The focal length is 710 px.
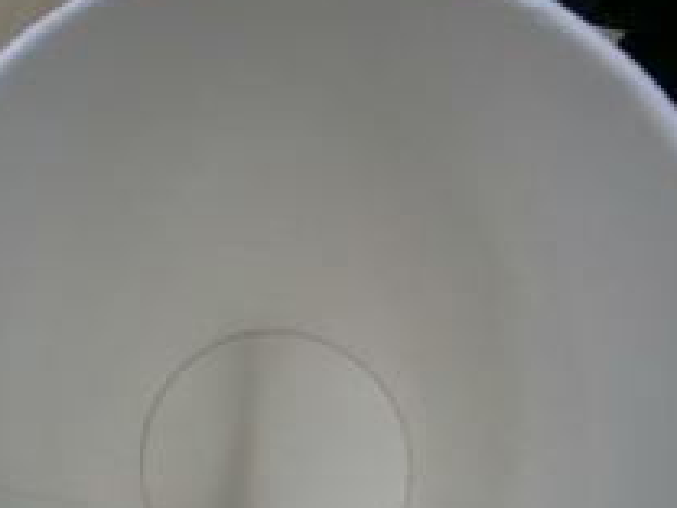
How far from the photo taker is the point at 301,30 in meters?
0.078

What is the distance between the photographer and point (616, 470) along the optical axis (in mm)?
72

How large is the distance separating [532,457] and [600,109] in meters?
0.039

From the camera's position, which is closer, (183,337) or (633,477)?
(633,477)

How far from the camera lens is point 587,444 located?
0.251 ft

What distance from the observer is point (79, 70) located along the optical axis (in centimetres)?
7.3

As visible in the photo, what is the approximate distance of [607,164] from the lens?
72mm

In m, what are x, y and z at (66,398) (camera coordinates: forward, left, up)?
(0.087, 0.035, -0.019)

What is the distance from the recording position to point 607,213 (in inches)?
2.91

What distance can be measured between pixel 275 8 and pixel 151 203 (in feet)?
0.093

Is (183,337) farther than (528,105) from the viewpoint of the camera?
Yes

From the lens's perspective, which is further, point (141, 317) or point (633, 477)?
point (141, 317)

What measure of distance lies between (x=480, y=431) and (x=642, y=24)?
0.083 meters

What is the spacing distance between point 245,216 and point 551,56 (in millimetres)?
42

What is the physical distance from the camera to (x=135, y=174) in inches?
3.32

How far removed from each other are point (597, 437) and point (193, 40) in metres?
0.059

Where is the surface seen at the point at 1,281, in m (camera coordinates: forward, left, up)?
(0.075, 0.038, -0.003)

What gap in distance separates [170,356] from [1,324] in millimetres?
33

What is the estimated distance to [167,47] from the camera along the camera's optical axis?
0.252 ft

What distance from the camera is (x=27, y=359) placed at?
3.15 inches

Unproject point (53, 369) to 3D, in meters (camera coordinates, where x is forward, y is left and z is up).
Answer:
(0.084, 0.036, -0.015)
